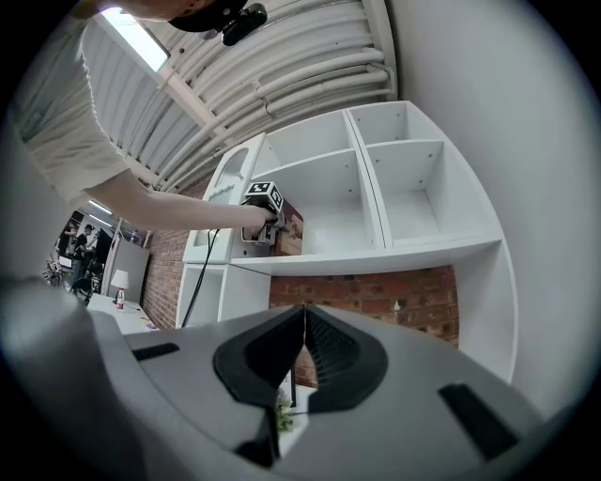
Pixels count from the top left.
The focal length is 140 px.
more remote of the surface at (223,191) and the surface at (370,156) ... The surface at (223,191).
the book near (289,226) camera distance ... 50.1 cm.
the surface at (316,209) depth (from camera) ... 62.0 cm.
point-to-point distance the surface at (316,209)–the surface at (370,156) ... 31.1 cm.
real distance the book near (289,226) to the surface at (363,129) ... 57.2 cm.
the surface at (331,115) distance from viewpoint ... 50.6 cm.
